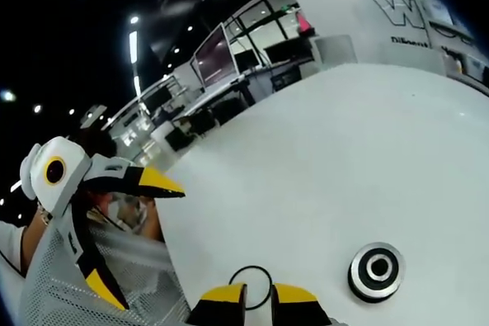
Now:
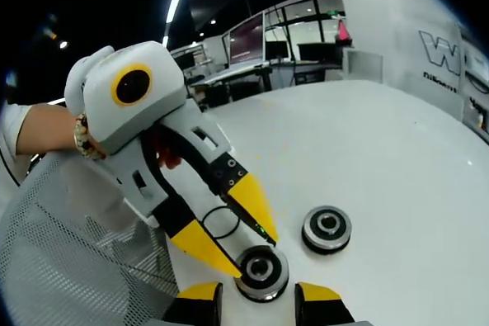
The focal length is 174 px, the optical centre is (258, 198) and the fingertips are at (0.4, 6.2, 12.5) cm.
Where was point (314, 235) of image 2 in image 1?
[365, 286]
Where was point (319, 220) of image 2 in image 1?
[369, 267]
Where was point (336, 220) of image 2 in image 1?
[388, 262]
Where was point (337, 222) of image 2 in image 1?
[389, 264]
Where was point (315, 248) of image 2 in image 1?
[368, 299]
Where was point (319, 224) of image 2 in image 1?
[369, 272]
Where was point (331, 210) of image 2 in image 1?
[379, 248]
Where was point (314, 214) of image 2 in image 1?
[361, 260]
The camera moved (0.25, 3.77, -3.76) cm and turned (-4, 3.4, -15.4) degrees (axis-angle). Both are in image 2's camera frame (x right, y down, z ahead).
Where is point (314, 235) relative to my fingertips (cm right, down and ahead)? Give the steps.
Same point in image 1: (365, 286)
Lens distortion: too large to triangulate
Estimated depth ≈ 13.1 cm
Right of the camera ≈ 4.4 cm
Down from the camera ≈ 3.0 cm
Offset = (right, down, depth) - fingertips = (4.4, 3.0, 13.1) - (0.4, 6.2, 12.5) = (4.0, -3.2, 0.6) cm
Would closing now pinch that exact spot? no
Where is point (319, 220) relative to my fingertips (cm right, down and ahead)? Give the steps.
Same point in image 1: (369, 267)
Lens distortion: too large to triangulate
Estimated depth ≈ 13.6 cm
Right of the camera ≈ 5.0 cm
Down from the camera ≈ 1.8 cm
Offset = (right, down, depth) - fingertips = (5.0, 1.8, 13.6) - (0.4, 6.2, 12.5) = (4.6, -4.4, 1.1) cm
Would closing now pinch that exact spot? no
